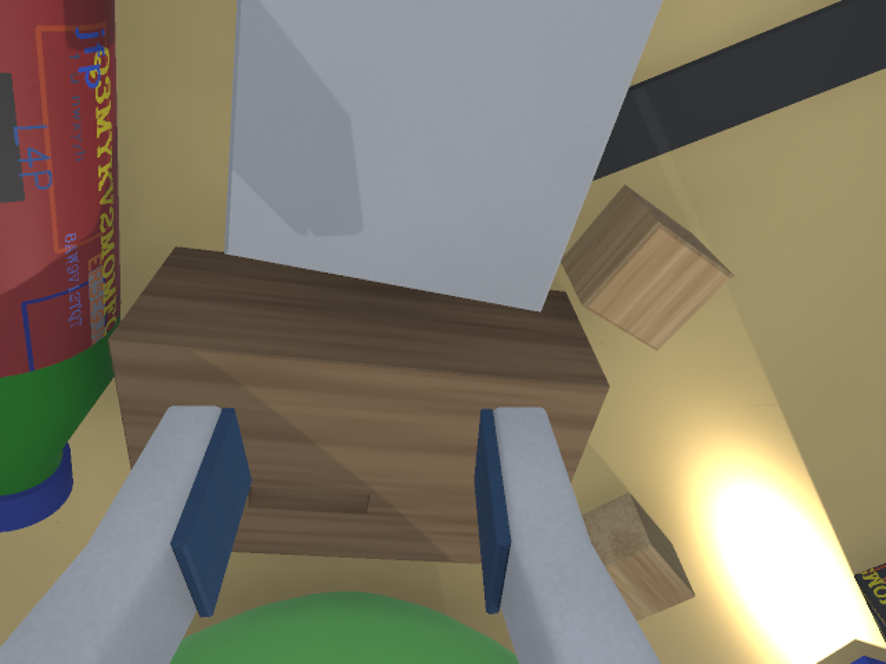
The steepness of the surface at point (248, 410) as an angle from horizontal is 0 degrees.
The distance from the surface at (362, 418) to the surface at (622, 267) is 75 mm.
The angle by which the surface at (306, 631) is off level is 55 degrees.
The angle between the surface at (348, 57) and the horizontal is 0 degrees.
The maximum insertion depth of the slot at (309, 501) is 4 mm.
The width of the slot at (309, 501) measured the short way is 8 mm.
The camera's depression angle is 56 degrees.
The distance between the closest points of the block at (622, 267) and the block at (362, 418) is 8 mm.
